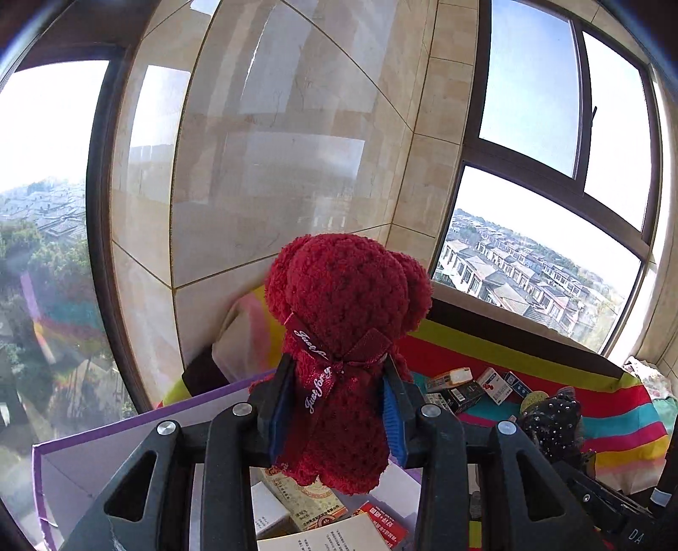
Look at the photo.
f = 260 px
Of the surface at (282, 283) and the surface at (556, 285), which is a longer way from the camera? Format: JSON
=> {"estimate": "surface at (556, 285)"}
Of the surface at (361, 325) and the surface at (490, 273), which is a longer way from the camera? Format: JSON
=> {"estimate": "surface at (490, 273)"}
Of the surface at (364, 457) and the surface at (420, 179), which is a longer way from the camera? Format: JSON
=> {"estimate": "surface at (420, 179)"}
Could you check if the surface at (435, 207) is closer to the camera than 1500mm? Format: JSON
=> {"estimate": true}
